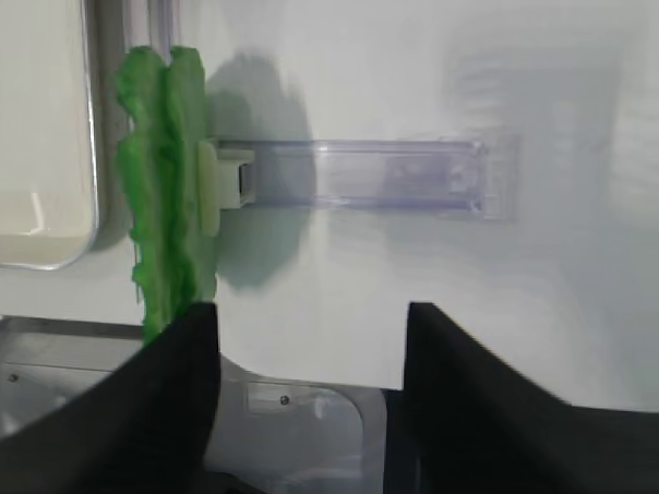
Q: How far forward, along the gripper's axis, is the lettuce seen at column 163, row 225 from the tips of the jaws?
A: 0.059 meters
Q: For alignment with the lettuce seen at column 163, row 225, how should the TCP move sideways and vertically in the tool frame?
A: left by 0.048 meters, then up by 0.005 meters
